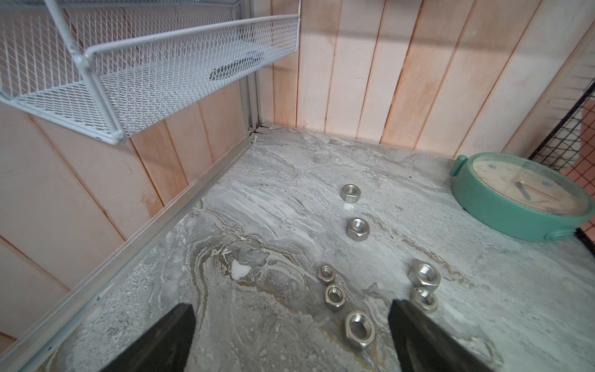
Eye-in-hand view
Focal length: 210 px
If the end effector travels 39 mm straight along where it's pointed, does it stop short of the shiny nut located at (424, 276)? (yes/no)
yes
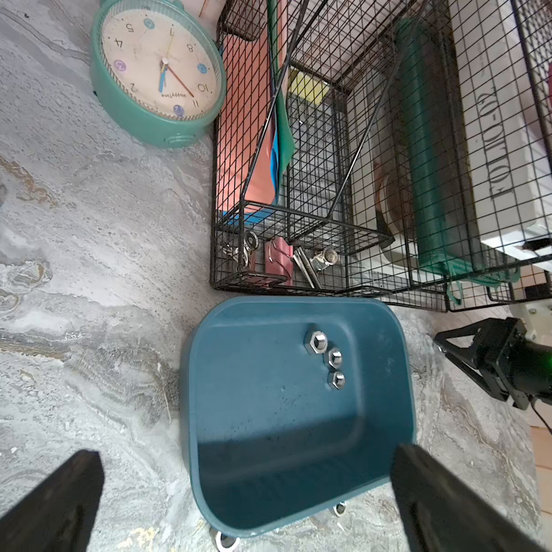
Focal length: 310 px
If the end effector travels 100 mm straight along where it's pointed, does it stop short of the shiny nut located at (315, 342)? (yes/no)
yes
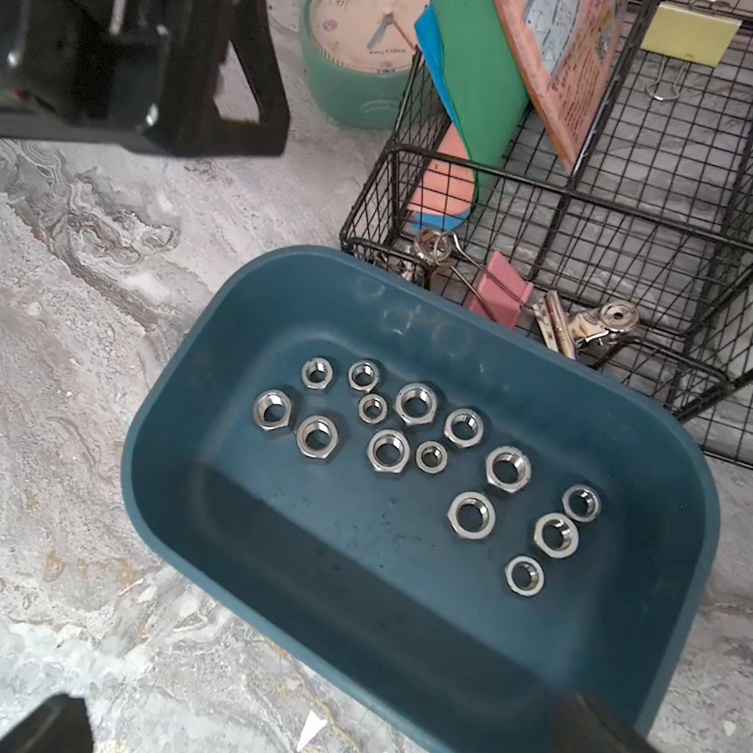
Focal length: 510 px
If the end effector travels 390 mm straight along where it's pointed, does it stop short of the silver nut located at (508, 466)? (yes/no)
no
